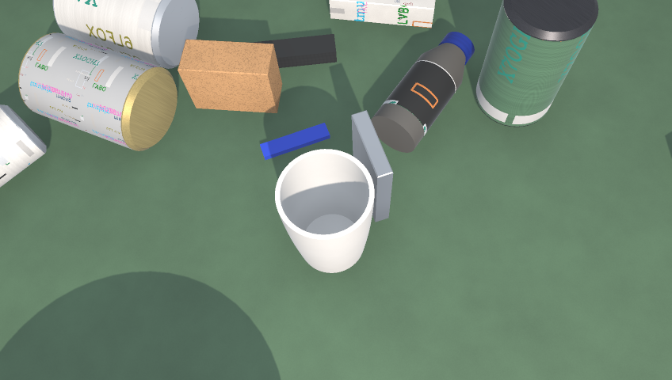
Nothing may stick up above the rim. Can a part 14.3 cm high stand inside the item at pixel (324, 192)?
no

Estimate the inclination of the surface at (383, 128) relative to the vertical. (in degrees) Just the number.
0

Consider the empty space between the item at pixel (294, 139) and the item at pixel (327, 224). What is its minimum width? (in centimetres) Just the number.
6.5

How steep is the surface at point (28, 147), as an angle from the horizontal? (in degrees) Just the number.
75

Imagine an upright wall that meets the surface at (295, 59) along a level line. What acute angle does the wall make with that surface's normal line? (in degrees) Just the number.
88

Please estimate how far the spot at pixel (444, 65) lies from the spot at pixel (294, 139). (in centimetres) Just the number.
14.4

